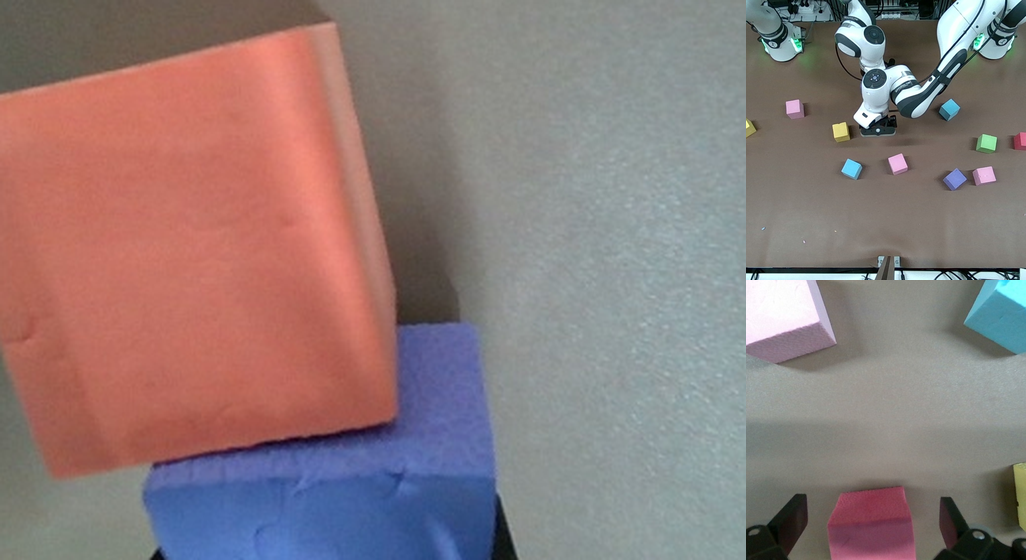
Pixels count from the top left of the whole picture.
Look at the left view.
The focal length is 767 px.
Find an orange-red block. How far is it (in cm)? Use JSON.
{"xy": [165, 255], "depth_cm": 11.2}
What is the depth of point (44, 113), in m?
0.107
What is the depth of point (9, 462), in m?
0.189
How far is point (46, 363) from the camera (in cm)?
11.6
